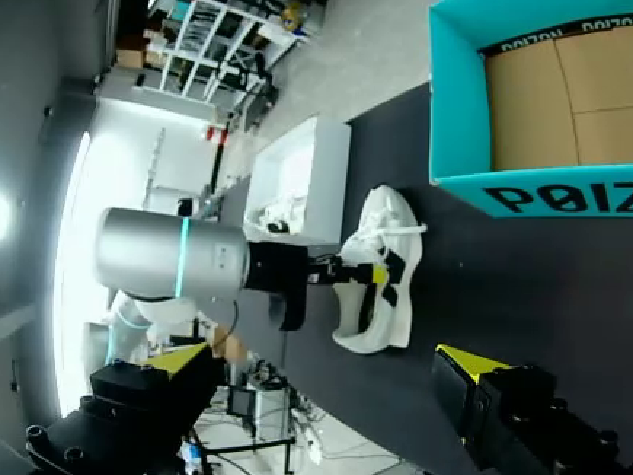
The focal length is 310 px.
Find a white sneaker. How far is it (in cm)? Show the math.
Position in the image: (386, 239)
Edges: (365, 352), (389, 188)
Apparent span = sqrt((389 - 365)^2 + (352 - 188)^2) = 166 px
Real span: about 27.2 cm
Depth = focal length * real span / apparent span = 310 * 27.2 / 166 = 50.8 cm
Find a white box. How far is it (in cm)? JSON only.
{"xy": [291, 174], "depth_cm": 93.4}
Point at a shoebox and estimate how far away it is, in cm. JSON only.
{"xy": [537, 101], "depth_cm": 33.2}
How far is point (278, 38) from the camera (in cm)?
305.4
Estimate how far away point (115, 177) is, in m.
3.98
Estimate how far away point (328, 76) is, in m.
2.53
